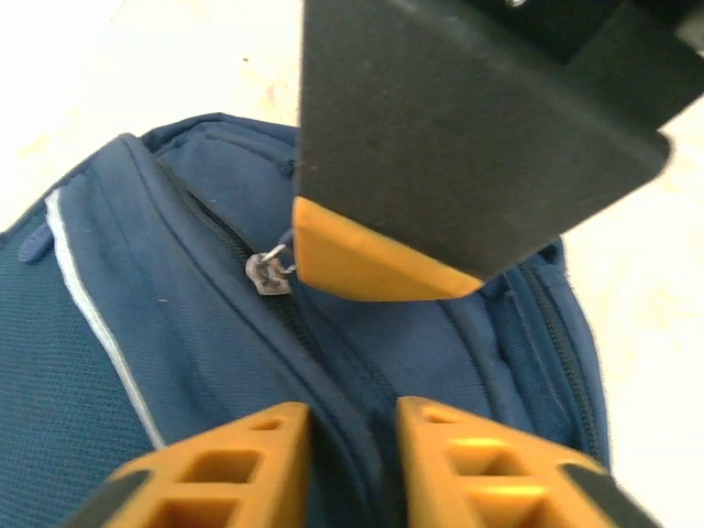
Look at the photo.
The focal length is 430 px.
how far is it pixel <393, 20> to pixel <338, 138>
(Unit: m) Digits only. 0.017
I'd like the distance from the camera to pixel <53, 174>. (Unit: m) Digits only. 0.414
Give me the range from the camera to pixel <338, 138>. (Unit: m) Digits only. 0.059
